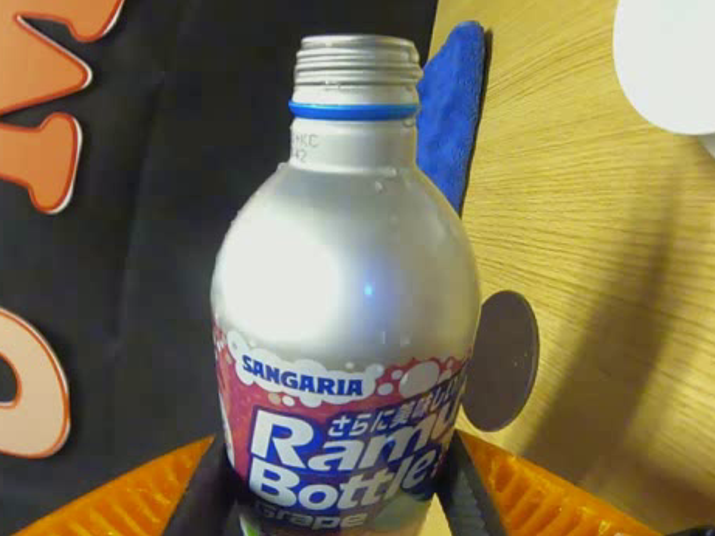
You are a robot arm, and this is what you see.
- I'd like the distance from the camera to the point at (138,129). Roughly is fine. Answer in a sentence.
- Looking through the camera, the point at (138,129) is about 460 millimeters away.
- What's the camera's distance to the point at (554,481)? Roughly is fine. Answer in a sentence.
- Judging by eye, the point at (554,481) is 110 millimeters from the camera.
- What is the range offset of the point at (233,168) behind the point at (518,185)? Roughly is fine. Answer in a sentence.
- Measured from the camera, the point at (233,168) sits behind the point at (518,185) by 192 millimeters.
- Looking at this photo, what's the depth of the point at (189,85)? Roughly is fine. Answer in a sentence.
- The point at (189,85) has a depth from the camera of 468 millimeters.
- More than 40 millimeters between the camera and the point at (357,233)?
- Yes.
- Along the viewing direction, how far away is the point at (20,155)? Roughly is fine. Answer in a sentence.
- Relative to the camera, the point at (20,155) sits at a depth of 430 millimeters.
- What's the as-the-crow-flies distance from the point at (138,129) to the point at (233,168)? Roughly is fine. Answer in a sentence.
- The point at (138,129) and the point at (233,168) sit about 112 millimeters from each other.
